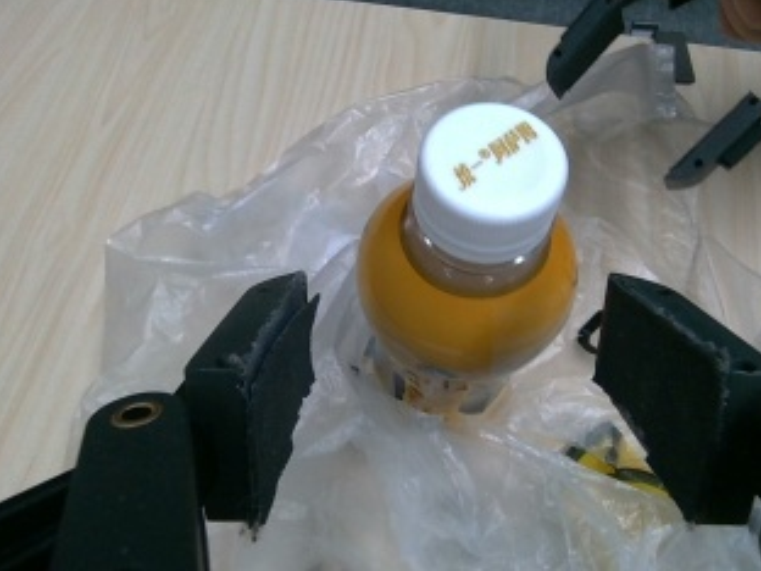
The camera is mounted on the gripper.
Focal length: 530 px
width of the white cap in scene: 2.8 cm
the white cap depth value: 10.1 cm
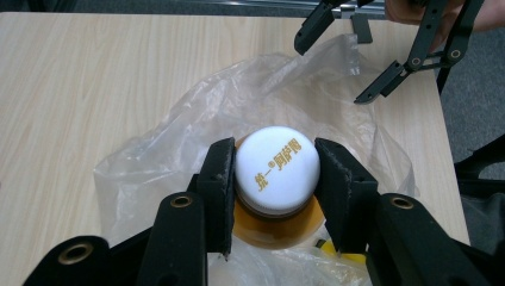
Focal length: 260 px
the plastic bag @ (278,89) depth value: 30.4 cm
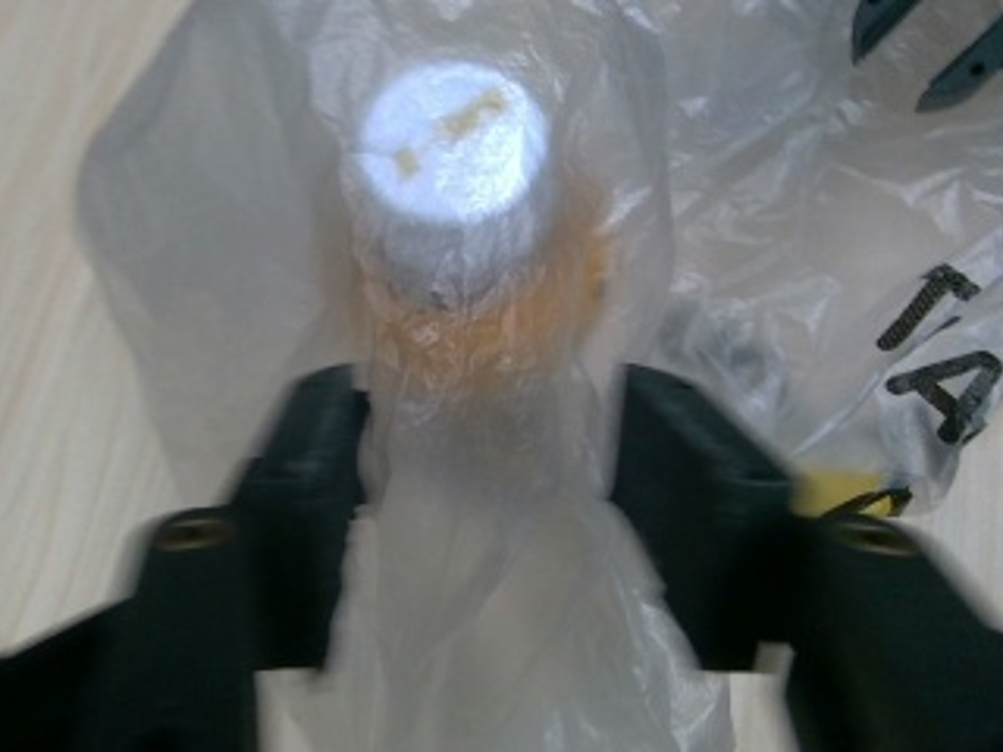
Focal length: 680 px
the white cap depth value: 10.4 cm
